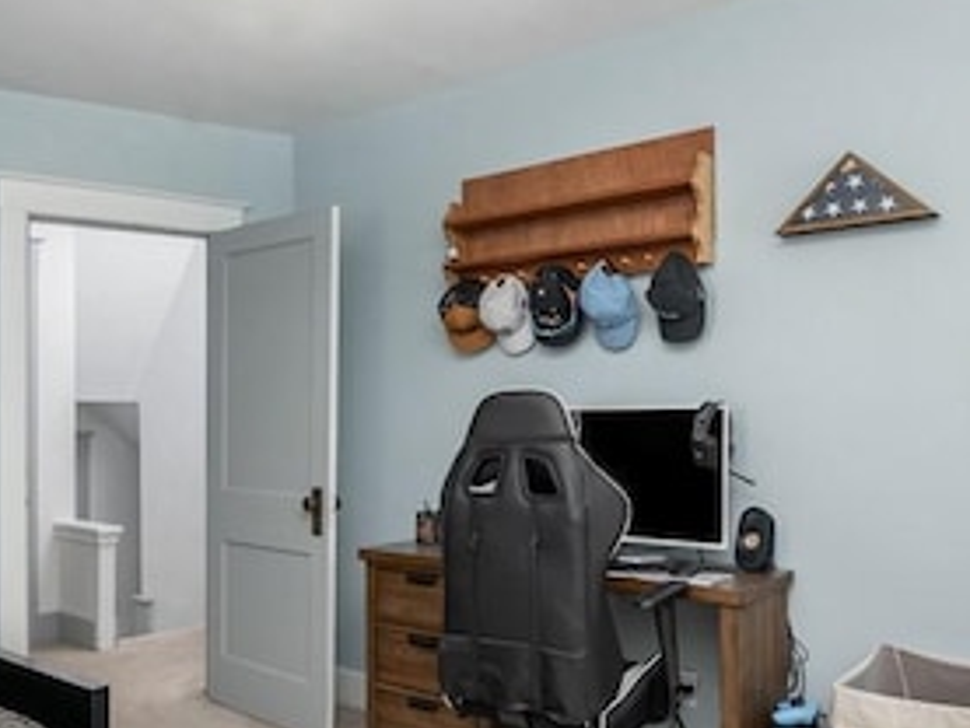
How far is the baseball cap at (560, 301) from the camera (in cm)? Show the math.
Endpoints: (551, 264), (560, 347)
True span ~ 28.6 cm
Span in the image = sqrt((560 - 551)**2 + (347 - 264)**2) = 83 px
Focal length ~ 990 px
Depth = focal length * true span / span in the image = 990 * 28.6 / 83 = 341.1 cm
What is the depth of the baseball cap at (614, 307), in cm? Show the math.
Endpoints: (609, 265), (609, 352)
True span ~ 28.3 cm
Span in the image = 352 - 265 = 87 px
Depth = focal length * true span / span in the image = 990 * 28.3 / 87 = 322.0 cm
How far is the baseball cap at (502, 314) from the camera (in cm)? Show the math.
Endpoints: (499, 275), (512, 355)
True span ~ 28.8 cm
Span in the image = sqrt((512 - 499)**2 + (355 - 275)**2) = 81 px
Depth = focal length * true span / span in the image = 990 * 28.8 / 81 = 352.0 cm
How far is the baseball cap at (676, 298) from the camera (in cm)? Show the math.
Endpoints: (667, 253), (694, 343)
True span ~ 29.2 cm
Span in the image = sqrt((694 - 667)**2 + (343 - 253)**2) = 94 px
Depth = focal length * true span / span in the image = 990 * 29.2 / 94 = 307.5 cm
